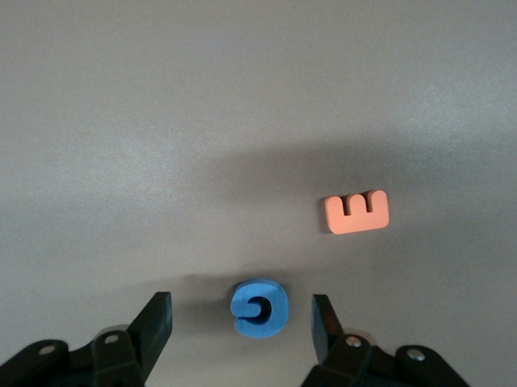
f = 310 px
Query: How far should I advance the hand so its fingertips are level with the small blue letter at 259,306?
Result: 8 millimeters
